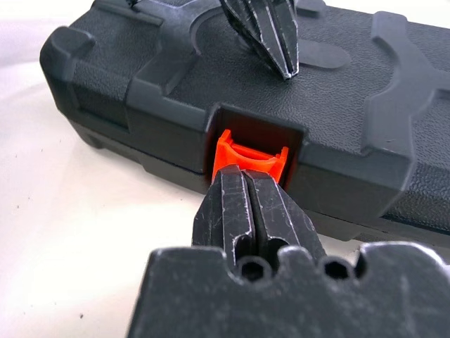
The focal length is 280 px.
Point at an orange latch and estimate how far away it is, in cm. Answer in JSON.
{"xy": [230, 153], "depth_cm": 11.2}
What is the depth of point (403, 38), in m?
0.155
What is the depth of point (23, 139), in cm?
18.0
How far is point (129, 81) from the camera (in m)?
0.123
